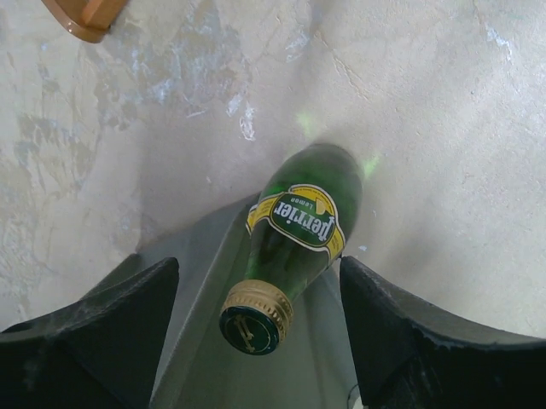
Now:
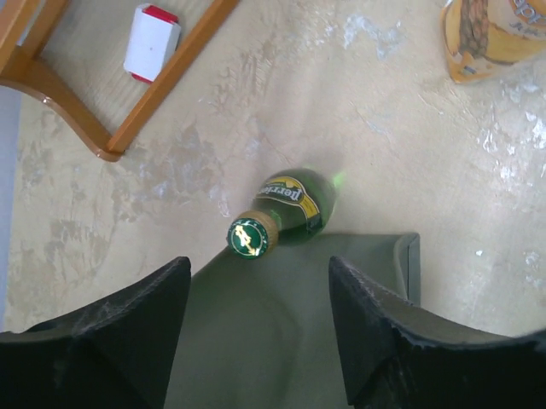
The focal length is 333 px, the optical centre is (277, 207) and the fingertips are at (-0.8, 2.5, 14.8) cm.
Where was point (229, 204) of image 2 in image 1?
[255, 123]
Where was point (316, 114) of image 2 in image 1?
[405, 2]
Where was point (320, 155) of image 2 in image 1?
[398, 70]
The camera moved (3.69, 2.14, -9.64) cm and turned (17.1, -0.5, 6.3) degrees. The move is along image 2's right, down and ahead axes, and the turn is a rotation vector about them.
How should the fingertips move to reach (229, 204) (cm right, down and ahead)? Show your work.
In image 1: (255, 123)
Lens distortion: small
Corrected for the turn = (255, 123) rotated by (-17.1, 0.5, -6.3) degrees = (255, 227)
Disparity in x = 255 - 229 = 26 px
Pixels from centre = 255 - 277 = -22 px
Depth = (focal length × move right - pixels from centre × move ahead) / disparity = (333 × 3.69 - (-22) × (-9.64)) / 26 = (1228.77 - 212.08) / 26 = 1016.69 / 26 = 39.1 cm
Right of the camera = (x - centre x) × depth / focal length = (229 - 277) × 39.1 / 333 = -5.6 cm
Down from the camera = (y - centre y) × depth / focal length = (204 - 207) × 39.1 / 333 = -0.4 cm
From the fingertips = (right, down, depth) - fingertips = (-5.6, -0.4, 39.1) - (-0.8, 2.5, 14.8) = (-4.8, -2.9, 24.3) cm
Between the fingers? no
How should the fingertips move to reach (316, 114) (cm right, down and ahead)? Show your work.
In image 1: (405, 2)
Lens distortion: small
Corrected for the turn = (405, 2) rotated by (-17.1, 0.5, -6.3) degrees = (377, 109)
Disparity in x = 377 - 316 = 61 px
Pixels from centre = 377 - 277 = 100 px
Depth = (focal length × move right - pixels from centre × move ahead) / disparity = (333 × 3.69 - 100 × (-9.64)) / 61 = (1228.77 - (-964)) / 61 = 2192.77 / 61 = 35.9 cm
Right of the camera = (x - centre x) × depth / focal length = (316 - 277) × 35.9 / 333 = 4.2 cm
Down from the camera = (y - centre y) × depth / focal length = (114 - 207) × 35.9 / 333 = -10.0 cm
From the fingertips = (right, down, depth) - fingertips = (4.2, -10.0, 35.9) - (-0.8, 2.5, 14.8) = (5.0, -12.5, 21.1) cm
Between the fingers? no
